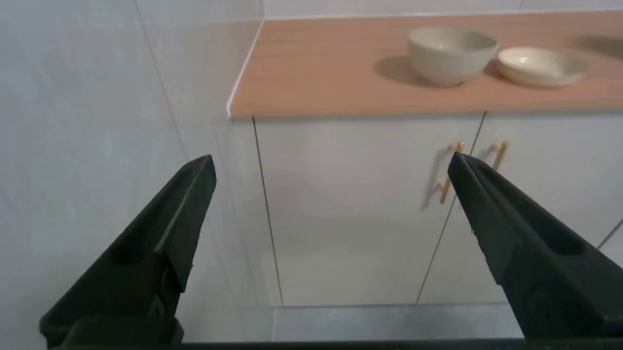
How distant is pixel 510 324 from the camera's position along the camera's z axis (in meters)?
0.92

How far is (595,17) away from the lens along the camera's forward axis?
85.7cm

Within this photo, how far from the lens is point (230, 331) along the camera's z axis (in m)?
0.50

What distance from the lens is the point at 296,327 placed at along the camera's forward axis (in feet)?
3.08

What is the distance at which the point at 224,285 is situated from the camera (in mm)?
475

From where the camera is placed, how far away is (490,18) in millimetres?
861
